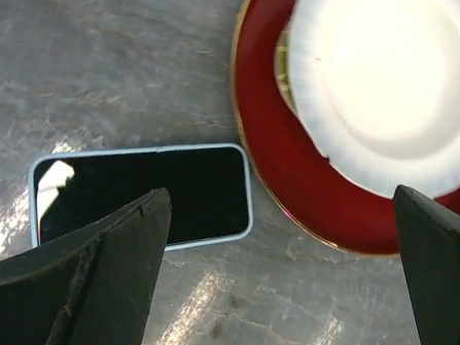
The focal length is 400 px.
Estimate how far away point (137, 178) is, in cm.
28.5
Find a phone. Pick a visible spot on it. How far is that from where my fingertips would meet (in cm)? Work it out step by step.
Where the fingertips would meet: at (281, 198), depth ≈ 14.9 cm
Phone: at (75, 187), depth ≈ 26.8 cm
Forward = object depth - fingertip depth = 26.8 - 14.9 = 11.9 cm
Right of the fingertips ≈ -13.9 cm
Down from the fingertips ≈ 0.8 cm
Distance = sqrt(forward^2 + right^2 + down^2) = sqrt(11.9^2 + (-13.9)^2 + 0.8^2) = 18.3 cm
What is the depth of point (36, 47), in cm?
27.3
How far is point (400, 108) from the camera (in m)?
0.345
